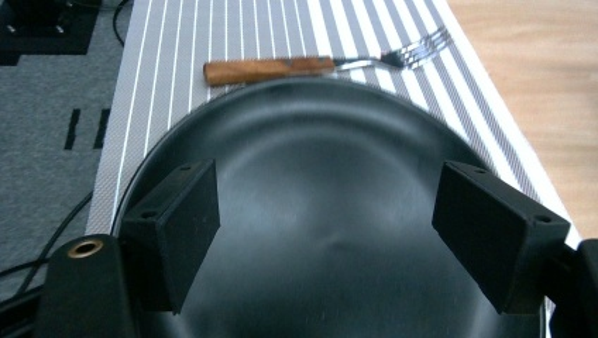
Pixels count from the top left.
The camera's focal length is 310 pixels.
distance camera the fork at (x=318, y=65)
In cm, please. A rough figure will do. Write numbers in words.
twenty-three centimetres

distance camera the black plate at (x=318, y=233)
In cm, please. A rough figure will do. Write numbers in words.
seventeen centimetres

distance camera the spot at pixel (x=313, y=213)
In cm, please. A rough figure will do. Write numbers in words.
eighteen centimetres

distance camera the spot at pixel (x=398, y=283)
In cm, please. A rough figure will do. Write numbers in words.
sixteen centimetres

distance camera the spot at pixel (x=251, y=111)
In cm, please. A rough figure will do. Write numbers in words.
nineteen centimetres

distance camera the spot at pixel (x=367, y=245)
In cm, please. A rough figure will do. Write numbers in words.
seventeen centimetres

For this image, is the spot at pixel (x=484, y=40) less than 38 centimetres away from the camera?
yes

